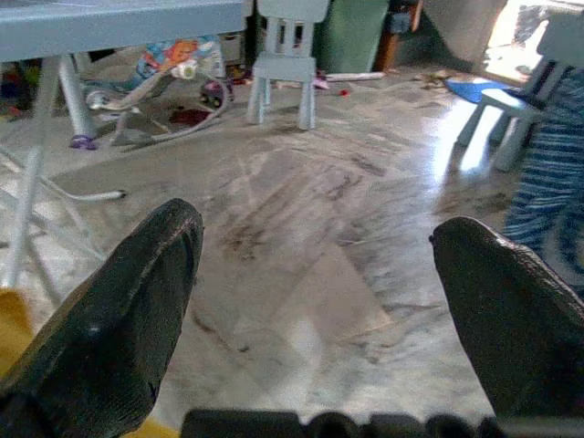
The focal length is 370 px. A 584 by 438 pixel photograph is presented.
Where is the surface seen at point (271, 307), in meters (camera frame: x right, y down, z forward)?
(-0.056, 0.238, 0.987)

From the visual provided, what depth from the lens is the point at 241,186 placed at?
53.64 inches

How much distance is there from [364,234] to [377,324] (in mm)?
346

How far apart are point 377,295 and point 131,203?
845 millimetres

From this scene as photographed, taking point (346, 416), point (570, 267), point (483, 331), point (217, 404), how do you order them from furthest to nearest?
point (217, 404)
point (570, 267)
point (483, 331)
point (346, 416)

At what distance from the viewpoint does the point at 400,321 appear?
3.264ft

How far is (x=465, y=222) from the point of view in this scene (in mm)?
94

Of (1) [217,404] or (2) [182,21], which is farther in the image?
(1) [217,404]

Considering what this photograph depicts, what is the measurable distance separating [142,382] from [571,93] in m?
0.649

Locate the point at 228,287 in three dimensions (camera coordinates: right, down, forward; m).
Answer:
(-0.175, 0.193, 1.018)

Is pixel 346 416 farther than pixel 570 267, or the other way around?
pixel 570 267

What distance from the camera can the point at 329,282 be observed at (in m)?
1.070

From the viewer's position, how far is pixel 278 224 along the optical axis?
4.037ft

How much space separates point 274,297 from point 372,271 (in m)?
0.317

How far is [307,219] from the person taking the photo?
126.5 cm

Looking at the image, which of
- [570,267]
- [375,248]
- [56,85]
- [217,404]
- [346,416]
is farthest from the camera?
[375,248]

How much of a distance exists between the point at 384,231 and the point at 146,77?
1.246 metres

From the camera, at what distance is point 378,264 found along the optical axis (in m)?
1.144

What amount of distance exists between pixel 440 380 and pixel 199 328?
59.8 centimetres

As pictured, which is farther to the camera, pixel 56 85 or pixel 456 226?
pixel 56 85

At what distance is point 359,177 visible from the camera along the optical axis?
1.489 metres

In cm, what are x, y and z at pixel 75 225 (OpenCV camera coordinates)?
(-67.3, 2.4, 114.0)

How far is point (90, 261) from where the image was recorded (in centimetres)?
103.9
